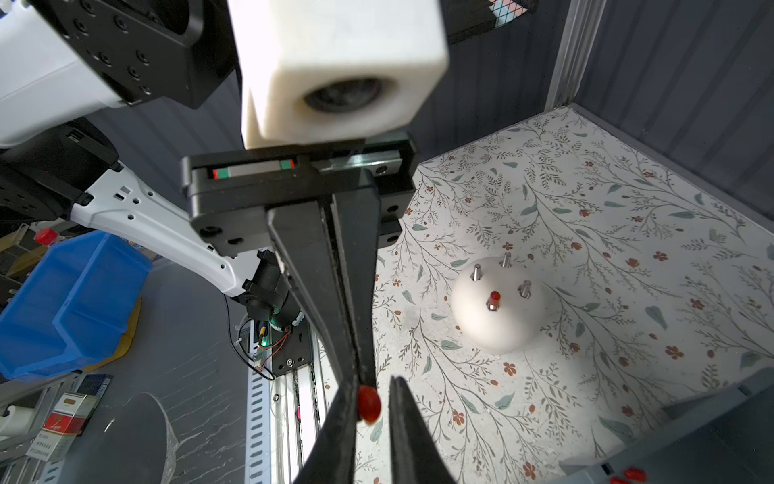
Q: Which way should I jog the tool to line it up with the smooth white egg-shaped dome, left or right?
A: right
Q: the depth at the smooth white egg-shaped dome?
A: 0.326 meters
